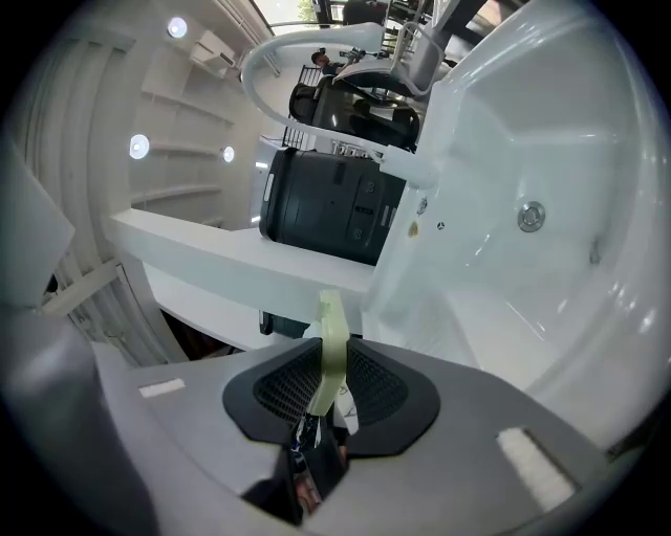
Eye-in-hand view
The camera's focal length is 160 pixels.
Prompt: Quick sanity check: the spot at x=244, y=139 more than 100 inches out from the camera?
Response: yes

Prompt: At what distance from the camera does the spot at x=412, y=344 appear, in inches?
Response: 12.2 inches

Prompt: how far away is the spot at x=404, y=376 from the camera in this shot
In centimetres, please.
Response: 6.1 centimetres

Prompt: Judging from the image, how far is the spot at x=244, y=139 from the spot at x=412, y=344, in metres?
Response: 6.652 metres

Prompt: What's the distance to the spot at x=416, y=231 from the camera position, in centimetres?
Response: 31.9 centimetres

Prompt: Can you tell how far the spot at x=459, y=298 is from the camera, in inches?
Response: 10.3 inches

